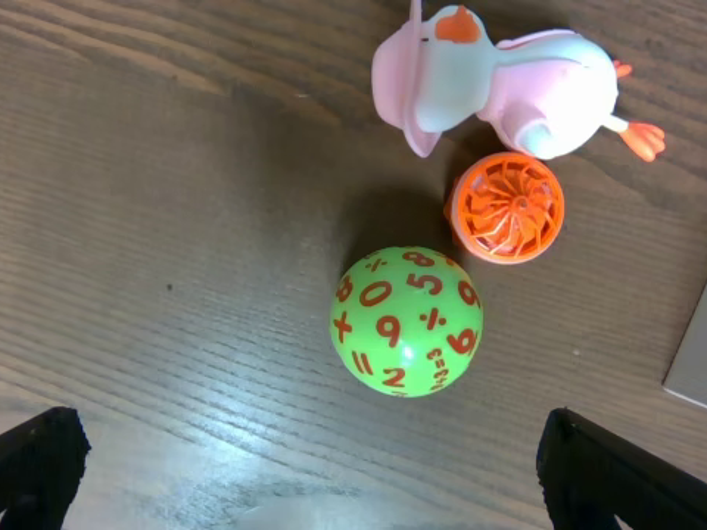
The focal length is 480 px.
In the horizontal range covered by the pink-white duck toy and the ball, is the pink-white duck toy at the right or left end?
=> right
Viewing this photo on a small screen that starts at the top and scrolls down, which of the pink-white duck toy or the ball comes into view last?
=> the ball
In a swap of the ball and the pink-white duck toy, is the ball's trip across the image toward the left or right?
=> right
